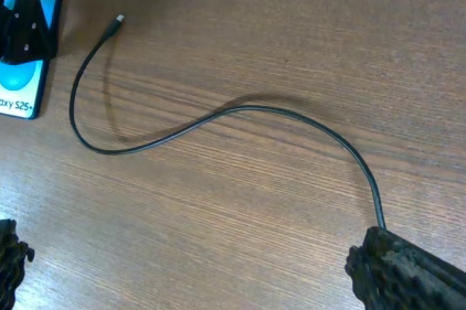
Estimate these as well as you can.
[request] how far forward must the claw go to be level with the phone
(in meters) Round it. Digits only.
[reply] 0.29
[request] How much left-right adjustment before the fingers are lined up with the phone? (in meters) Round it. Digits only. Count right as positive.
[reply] -0.20
